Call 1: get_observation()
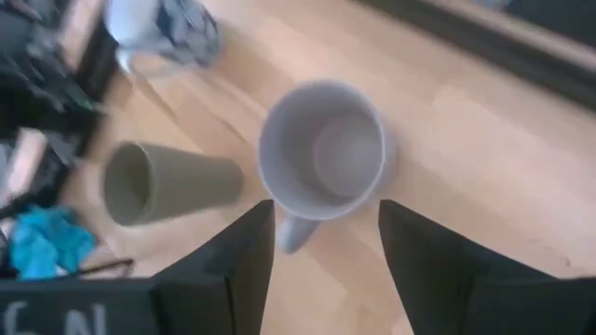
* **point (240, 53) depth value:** 37.6 centimeters.
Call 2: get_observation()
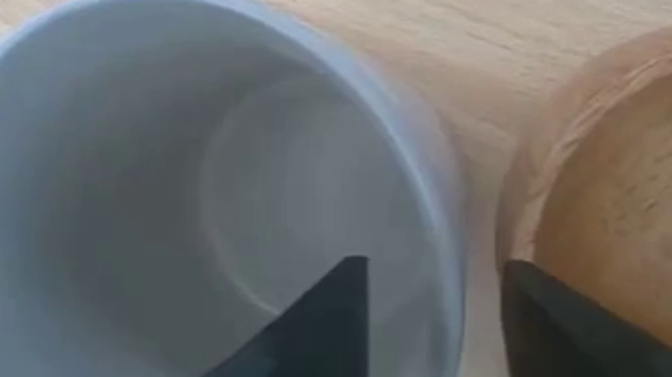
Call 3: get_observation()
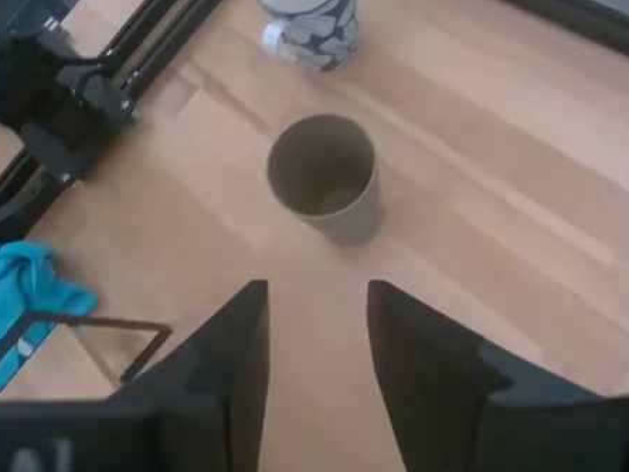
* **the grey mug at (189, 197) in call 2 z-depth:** 19.6 centimeters.
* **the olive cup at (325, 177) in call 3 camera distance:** 40.5 centimeters.
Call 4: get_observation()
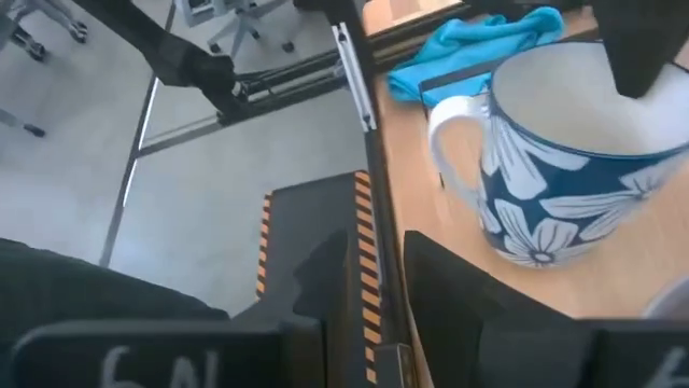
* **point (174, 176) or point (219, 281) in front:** Point (219, 281).
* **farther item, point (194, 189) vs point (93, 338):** Point (194, 189).
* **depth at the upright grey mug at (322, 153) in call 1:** 32.0 centimeters.
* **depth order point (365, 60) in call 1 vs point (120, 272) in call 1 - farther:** Point (120, 272) in call 1.
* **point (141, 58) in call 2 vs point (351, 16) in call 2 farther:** Point (351, 16) in call 2.
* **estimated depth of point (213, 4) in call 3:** 53.3 centimeters.
